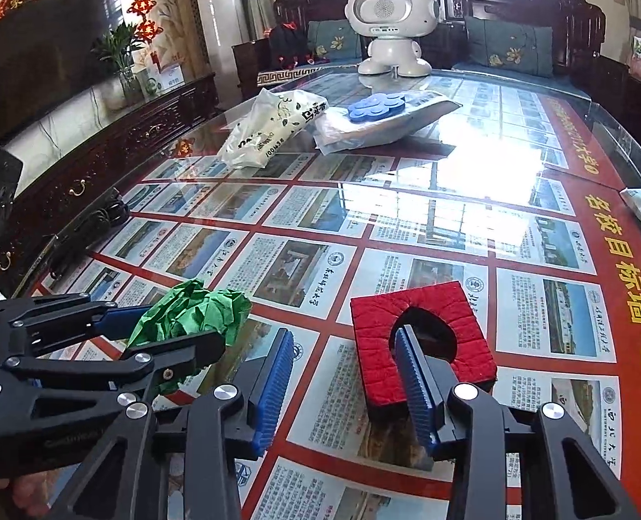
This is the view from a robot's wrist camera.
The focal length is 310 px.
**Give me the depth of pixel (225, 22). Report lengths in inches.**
66.8 in

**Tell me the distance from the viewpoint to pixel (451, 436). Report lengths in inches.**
2.5 in

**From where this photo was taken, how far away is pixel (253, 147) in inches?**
13.3 in

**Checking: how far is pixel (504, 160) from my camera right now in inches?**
12.4 in

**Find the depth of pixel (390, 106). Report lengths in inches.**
14.5 in

